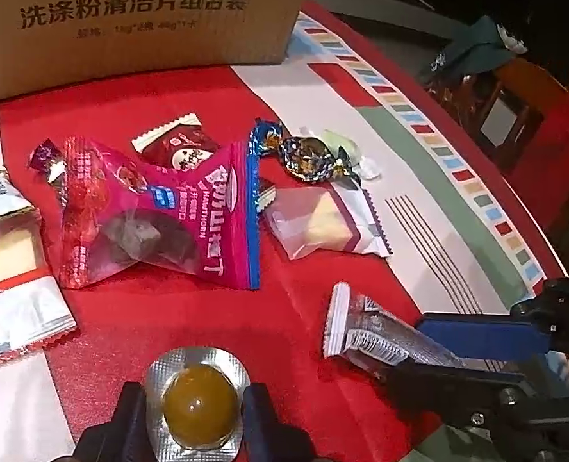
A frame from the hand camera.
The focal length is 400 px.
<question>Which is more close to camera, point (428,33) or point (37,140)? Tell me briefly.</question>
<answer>Point (37,140), I think.</answer>
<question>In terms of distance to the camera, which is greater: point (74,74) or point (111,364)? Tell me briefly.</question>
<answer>Point (74,74).</answer>
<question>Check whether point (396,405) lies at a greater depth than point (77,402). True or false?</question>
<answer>True.</answer>
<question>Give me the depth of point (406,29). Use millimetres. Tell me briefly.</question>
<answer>Maybe 2708 mm.</answer>
